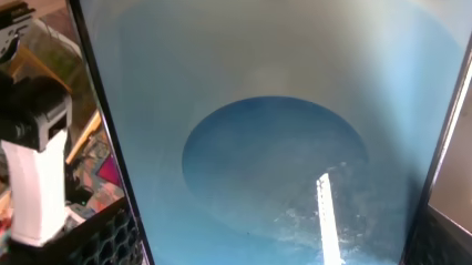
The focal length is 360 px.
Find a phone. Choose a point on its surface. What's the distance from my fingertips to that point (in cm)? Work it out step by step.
Where the fingertips would meet: pixel (273, 217), depth ≈ 9.5 cm
Phone: pixel (280, 60), depth ≈ 6.7 cm
Forward = object depth - fingertip depth = 6.7 - 9.5 = -2.8 cm
Right of the fingertips ≈ 0.2 cm
Down from the fingertips ≈ -3.9 cm
Total distance = √(forward² + right² + down²) = √((-2.8)² + 0.2² + (-3.9)²) = 4.8 cm
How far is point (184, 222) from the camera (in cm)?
8.8
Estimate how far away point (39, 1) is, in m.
0.58
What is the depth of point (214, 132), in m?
0.08
